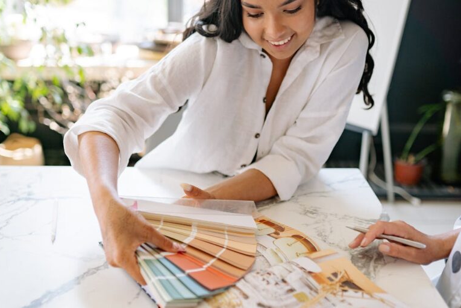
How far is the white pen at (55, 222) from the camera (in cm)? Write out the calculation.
Opposite edges: (57, 200), (53, 245)
Physical size across the line of sight ≈ 9.8 cm
Size in the image = √((57 − 53)² + (245 − 200)²) = 45 px
Focal length ≈ 510 px
Depth = focal length × physical size ÷ size in the image = 510 × 9.8 ÷ 45 = 111.1 cm
